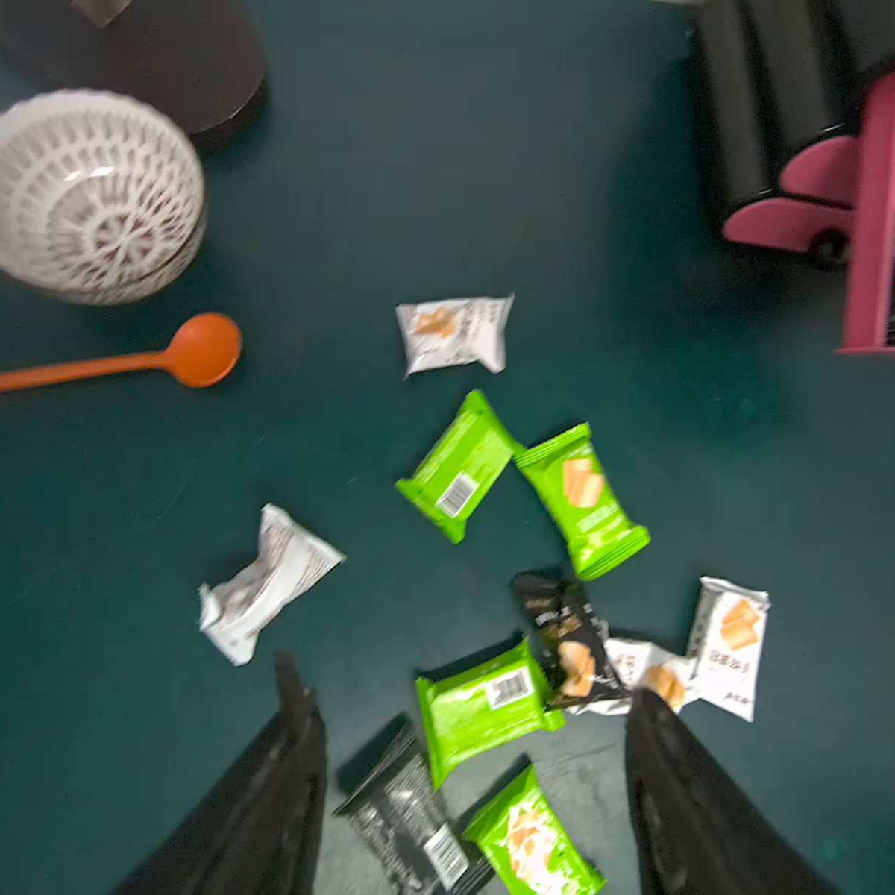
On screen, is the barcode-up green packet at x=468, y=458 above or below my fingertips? Above.
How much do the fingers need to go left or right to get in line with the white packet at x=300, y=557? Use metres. 0.098 metres left.
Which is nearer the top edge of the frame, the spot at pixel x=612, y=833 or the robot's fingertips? The robot's fingertips.
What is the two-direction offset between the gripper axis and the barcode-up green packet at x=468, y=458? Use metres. 0.006 metres left / 0.071 metres down.
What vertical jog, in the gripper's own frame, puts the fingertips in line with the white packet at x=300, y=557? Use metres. 0.094 metres down.
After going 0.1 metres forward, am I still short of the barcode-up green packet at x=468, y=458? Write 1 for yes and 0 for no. 1
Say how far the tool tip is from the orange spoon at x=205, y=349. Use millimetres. ~279 millimetres.
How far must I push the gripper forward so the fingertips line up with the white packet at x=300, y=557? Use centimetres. ~15.6 centimetres.
